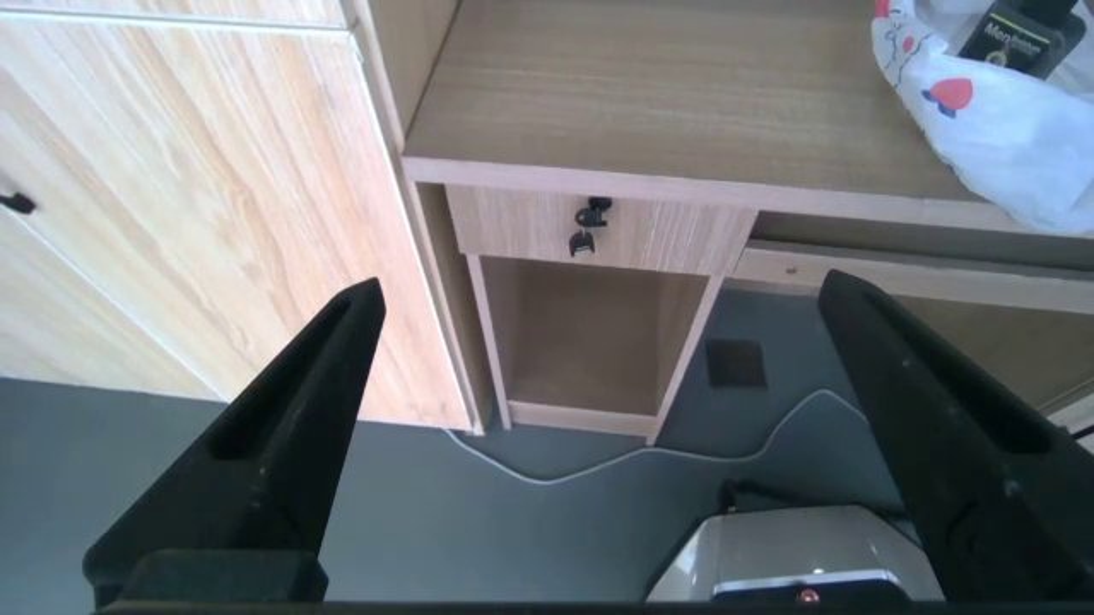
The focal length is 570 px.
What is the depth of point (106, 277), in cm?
69.7
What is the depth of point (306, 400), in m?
0.093
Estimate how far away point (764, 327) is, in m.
1.212
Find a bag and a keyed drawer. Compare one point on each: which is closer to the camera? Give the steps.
Bag: at (1004, 120), depth ≈ 40.2 cm
Keyed drawer: at (677, 238), depth ≈ 55.3 cm
Comparison: 40.2 < 55.3
Closer: bag
